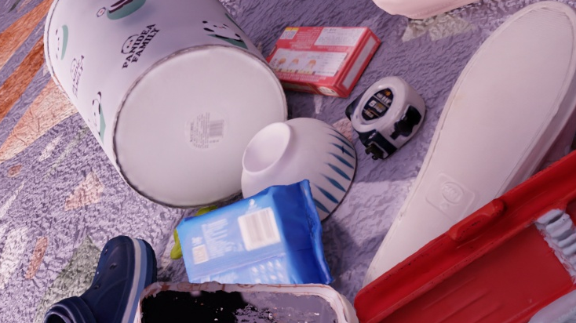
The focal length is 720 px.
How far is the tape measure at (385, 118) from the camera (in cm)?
65.2
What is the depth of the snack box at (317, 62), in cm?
79.7
